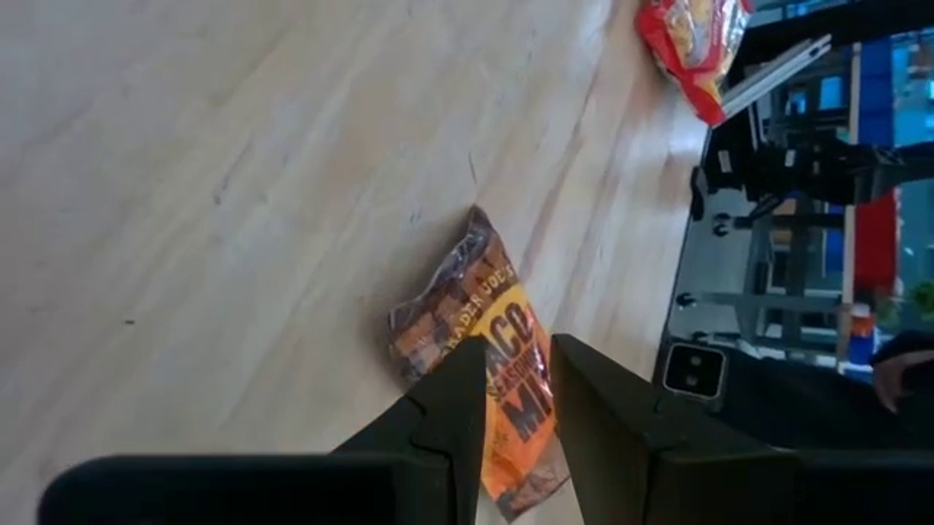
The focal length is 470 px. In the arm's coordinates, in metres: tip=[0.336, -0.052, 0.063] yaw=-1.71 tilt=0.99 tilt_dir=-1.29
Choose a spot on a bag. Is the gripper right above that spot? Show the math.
Bag: pixel (472, 304)
Spot straight below the gripper: (335, 329)
Offset right in the picture: about 0.051 m
Offset up in the picture: about 0.005 m
Picture right, in the arm's axes = (cos(yaw), sin(yaw)) = (cos(-1.71), sin(-1.71)) = (-0.139, -0.990)
Picture up, in the arm's axes = (-sin(yaw), cos(yaw)) = (0.990, -0.139)
Move = offset right * picture right + offset up * picture up = 0.051 * (-0.139, -0.990) + 0.005 * (0.990, -0.139) = (-0.002, -0.051) m
Goal = tip + move = (0.336, -0.052) + (-0.002, -0.051) = (0.334, -0.103) m
Length of the move = sqrt((-0.002)^2 + (-0.051)^2) = 0.051 m
Lined up (within 0.02 m)? 0.051 >= 0.02, so no
